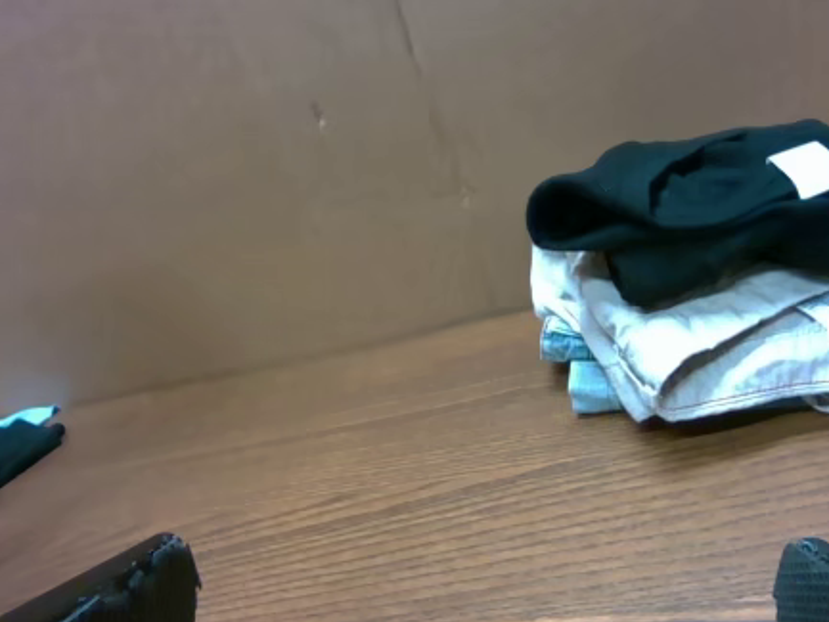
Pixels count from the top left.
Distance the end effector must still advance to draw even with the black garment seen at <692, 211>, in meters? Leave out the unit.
0.270

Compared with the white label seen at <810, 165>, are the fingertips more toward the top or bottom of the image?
Bottom.

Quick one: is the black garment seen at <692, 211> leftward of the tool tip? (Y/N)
N.

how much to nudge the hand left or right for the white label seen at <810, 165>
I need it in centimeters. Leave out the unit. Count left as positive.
-17.3

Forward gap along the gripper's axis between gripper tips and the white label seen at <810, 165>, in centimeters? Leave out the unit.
27.0

